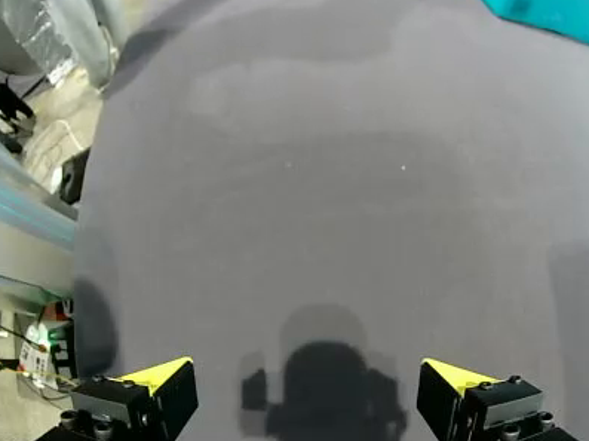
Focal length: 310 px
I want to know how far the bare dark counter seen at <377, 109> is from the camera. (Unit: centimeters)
Around 31.3 cm.

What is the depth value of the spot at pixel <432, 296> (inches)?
Around 9.5 in.

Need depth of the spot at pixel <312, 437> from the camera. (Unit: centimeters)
Around 21.0 cm.

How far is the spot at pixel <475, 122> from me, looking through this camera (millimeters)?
Around 298 mm.

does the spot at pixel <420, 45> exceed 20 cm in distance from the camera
Yes.

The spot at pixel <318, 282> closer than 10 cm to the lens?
No.

